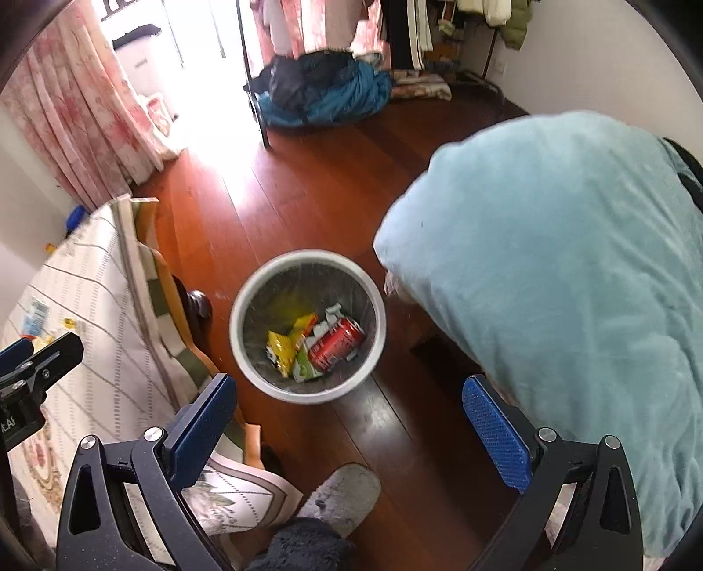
Prompt: How far does the camera sit from the spot at pixel (413, 510)?
Response: 50.7 cm.

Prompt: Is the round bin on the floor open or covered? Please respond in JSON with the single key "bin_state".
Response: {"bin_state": "open"}

Prompt: Tell me which of the yellow snack bag near (281, 345) and the spot at pixel (197, 179) sits nearer to the lens.
Response: The yellow snack bag near (281, 345).

Prompt: what is distance of the red soda can near (335, 337) to the camera
Response: 51.1 cm.

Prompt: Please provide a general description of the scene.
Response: The image shows an indoor room with a reddish-brown wooden floor, with a cloth-covered table on the left and a large light-blue piece of bedding or cushion on the right. Floral curtains hang beside a brightly lit area in the background. The dark jaws of a gripper with blue pads extend into the lower part of the view, and a person's slippered foot is visible between them.

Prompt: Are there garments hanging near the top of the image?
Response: Yes, several garments are hanging near the top of the image.

Prompt: Tell me which of the spot at pixel (514, 156) and the spot at pixel (272, 424) is more distant from the lens.
Response: The spot at pixel (272, 424).

